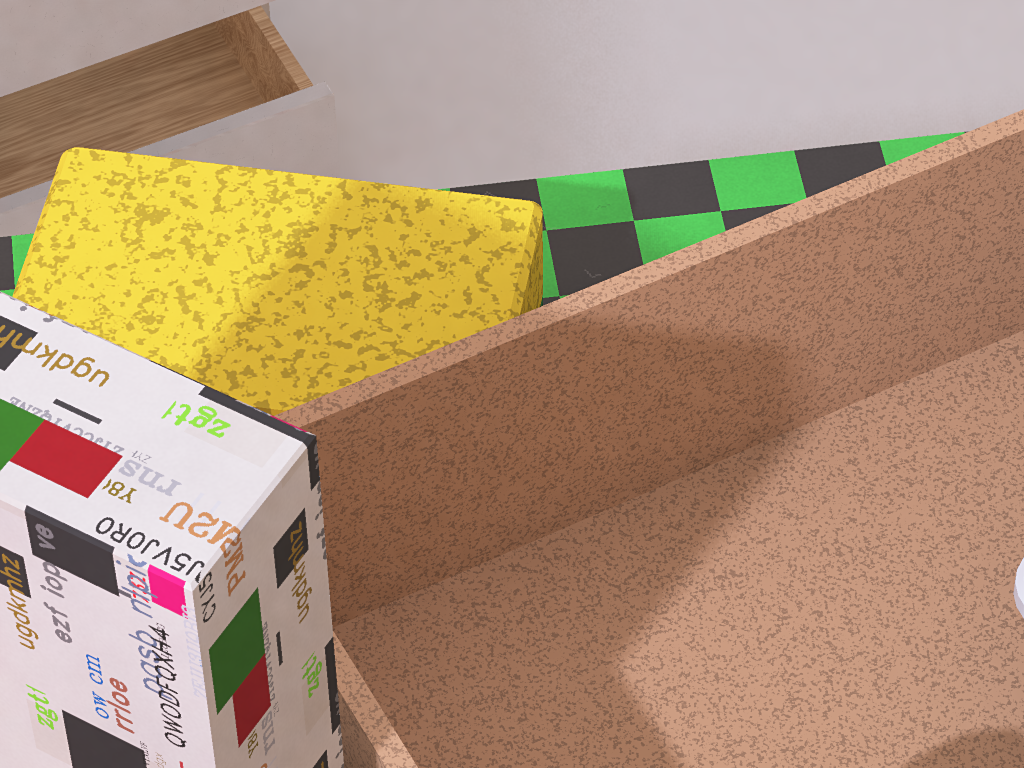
Question: Find the distance between point (468, 427) and the camera.
Answer: 76 cm

Question: I need to know if point (886, 647) is closer than 100 cm to the camera.
Answer: yes

Question: Say which is nearer to the lens: point (844, 714) or point (321, 97).
Answer: point (844, 714)

